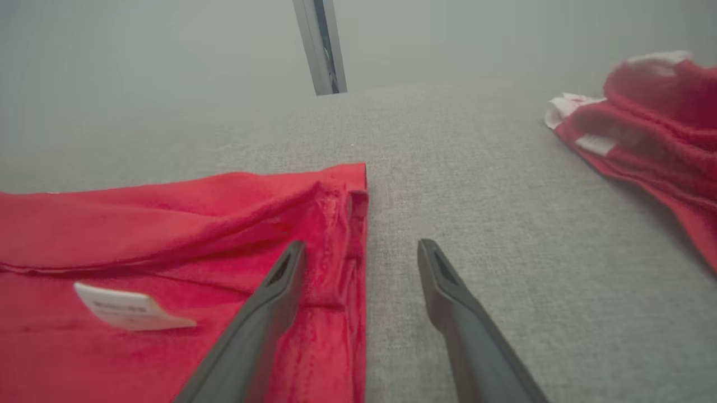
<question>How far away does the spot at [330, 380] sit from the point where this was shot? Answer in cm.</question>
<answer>Roughly 8.9 cm</answer>
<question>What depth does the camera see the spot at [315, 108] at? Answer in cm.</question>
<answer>Roughly 26.2 cm</answer>
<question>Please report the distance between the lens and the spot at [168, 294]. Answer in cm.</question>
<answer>Roughly 11.7 cm</answer>
